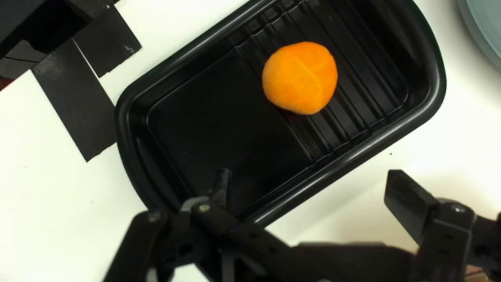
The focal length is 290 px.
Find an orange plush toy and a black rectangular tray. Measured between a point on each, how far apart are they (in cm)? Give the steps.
Orange plush toy: pixel (301, 78), depth ≈ 20.2 cm
Black rectangular tray: pixel (375, 147), depth ≈ 21.8 cm
Offset in the image plane ≈ 7.7 cm
Depth offset = 21.8 − 20.2 = 1.6 cm
Straight-line distance = √(offset in the image plane² + depth offset²) = √(7.7² + 1.6²) = 7.9 cm
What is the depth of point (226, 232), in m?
0.093
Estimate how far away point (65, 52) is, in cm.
26.6
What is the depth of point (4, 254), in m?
0.268
